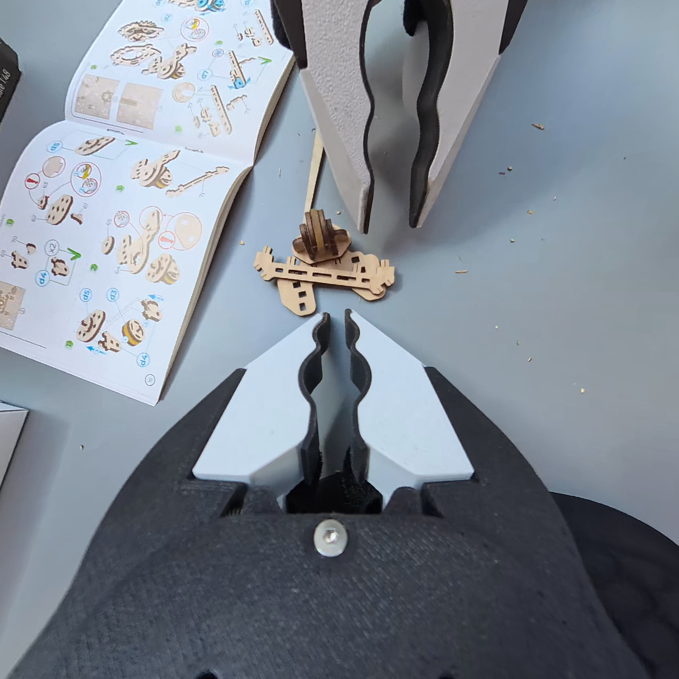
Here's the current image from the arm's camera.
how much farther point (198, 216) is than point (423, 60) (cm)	3.4
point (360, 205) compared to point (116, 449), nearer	point (360, 205)
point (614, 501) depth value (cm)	13.1
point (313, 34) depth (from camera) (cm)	9.3
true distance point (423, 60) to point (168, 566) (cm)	19.4
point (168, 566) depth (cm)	4.7
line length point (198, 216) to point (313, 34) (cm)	10.4
